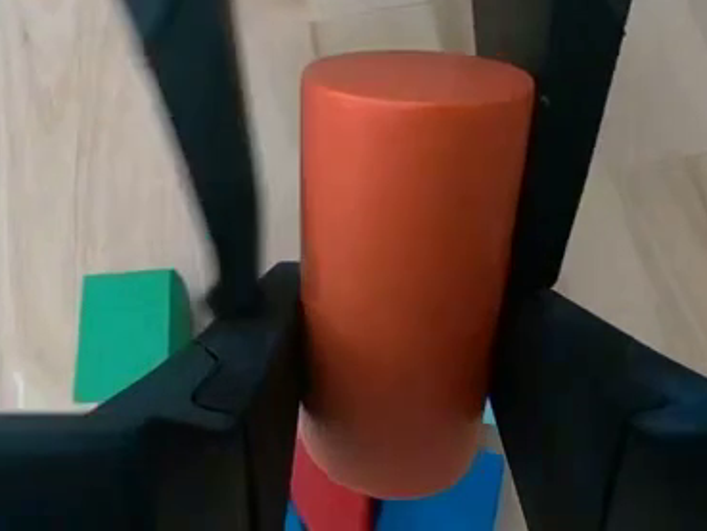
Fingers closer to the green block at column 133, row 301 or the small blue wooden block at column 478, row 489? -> the small blue wooden block
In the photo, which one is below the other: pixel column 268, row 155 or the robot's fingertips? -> the robot's fingertips
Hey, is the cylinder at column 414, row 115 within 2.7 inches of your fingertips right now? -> yes
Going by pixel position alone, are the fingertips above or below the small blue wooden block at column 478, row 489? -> above
